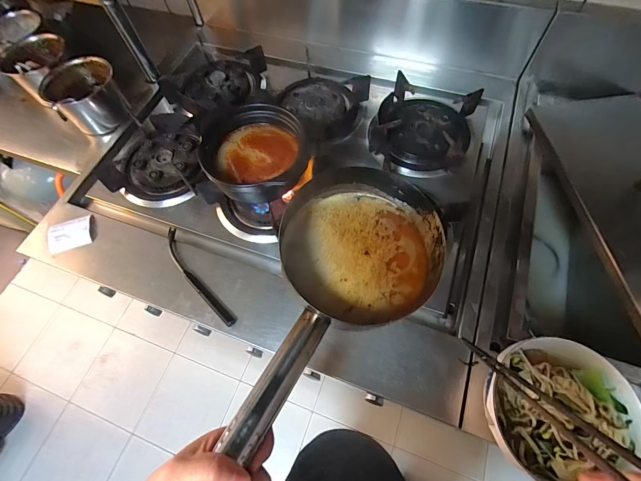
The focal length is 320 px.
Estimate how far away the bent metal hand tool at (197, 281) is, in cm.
58.2
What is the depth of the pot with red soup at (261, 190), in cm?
56.4
